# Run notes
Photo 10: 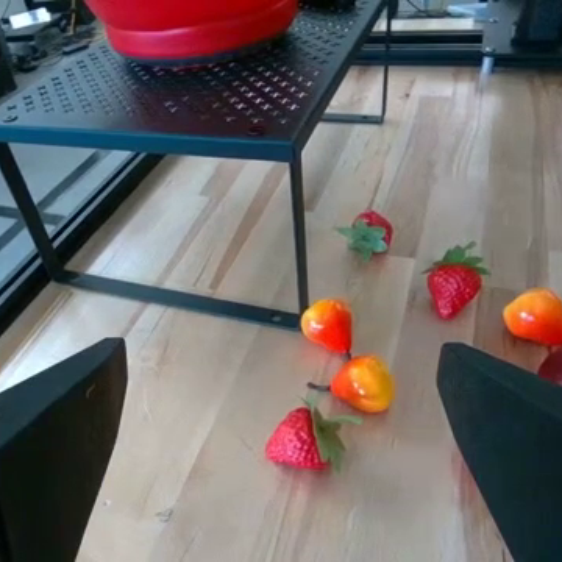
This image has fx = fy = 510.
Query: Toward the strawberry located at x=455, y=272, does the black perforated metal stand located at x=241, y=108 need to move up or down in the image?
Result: down
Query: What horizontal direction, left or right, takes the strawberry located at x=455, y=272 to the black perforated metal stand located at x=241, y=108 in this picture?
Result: left
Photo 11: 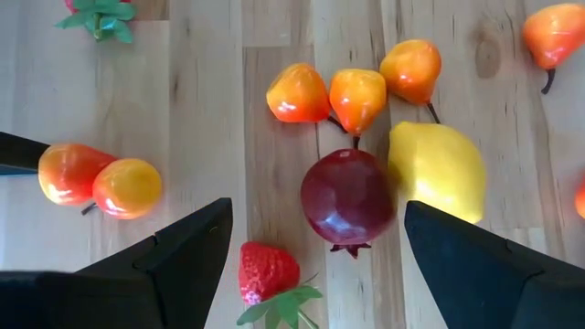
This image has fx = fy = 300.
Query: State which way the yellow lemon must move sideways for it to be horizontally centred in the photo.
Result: left
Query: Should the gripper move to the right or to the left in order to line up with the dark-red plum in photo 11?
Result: right
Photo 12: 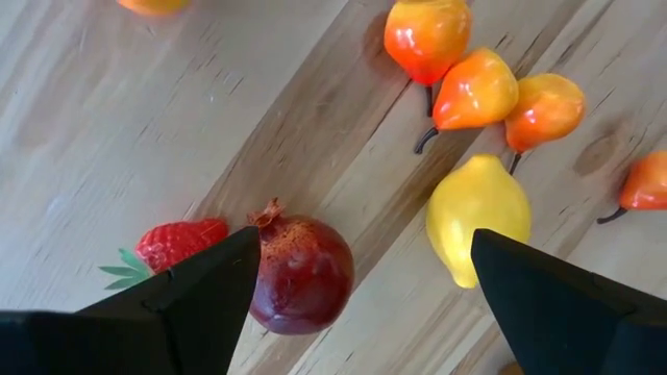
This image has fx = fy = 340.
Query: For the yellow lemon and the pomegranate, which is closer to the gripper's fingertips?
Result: the pomegranate
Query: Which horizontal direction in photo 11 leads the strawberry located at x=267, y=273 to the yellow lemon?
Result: right
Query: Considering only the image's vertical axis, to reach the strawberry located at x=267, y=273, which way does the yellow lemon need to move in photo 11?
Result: down
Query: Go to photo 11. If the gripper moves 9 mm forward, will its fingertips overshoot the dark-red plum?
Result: no
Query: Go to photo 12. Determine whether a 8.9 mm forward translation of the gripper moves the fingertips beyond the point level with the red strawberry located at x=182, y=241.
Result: no
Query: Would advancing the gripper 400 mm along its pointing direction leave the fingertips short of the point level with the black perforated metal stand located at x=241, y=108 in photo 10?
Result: no
